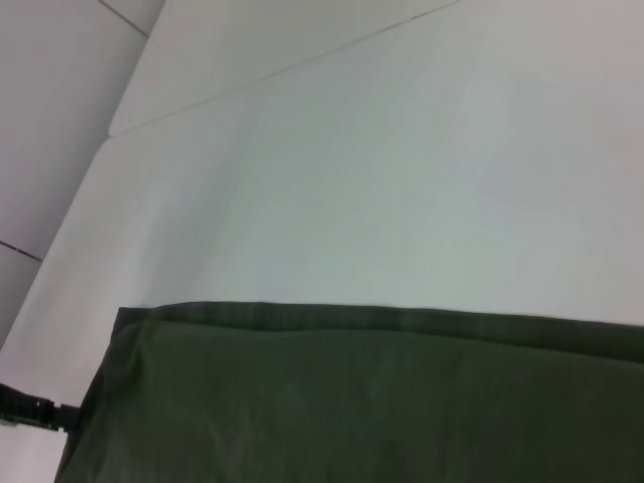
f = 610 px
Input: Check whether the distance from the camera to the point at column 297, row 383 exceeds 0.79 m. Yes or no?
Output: No.
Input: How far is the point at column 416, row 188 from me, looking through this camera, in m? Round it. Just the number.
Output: 0.41
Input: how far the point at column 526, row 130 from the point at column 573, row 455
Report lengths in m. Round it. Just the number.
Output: 0.19
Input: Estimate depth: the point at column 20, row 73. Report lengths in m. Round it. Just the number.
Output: 0.92
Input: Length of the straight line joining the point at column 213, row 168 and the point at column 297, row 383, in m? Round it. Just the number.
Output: 0.33
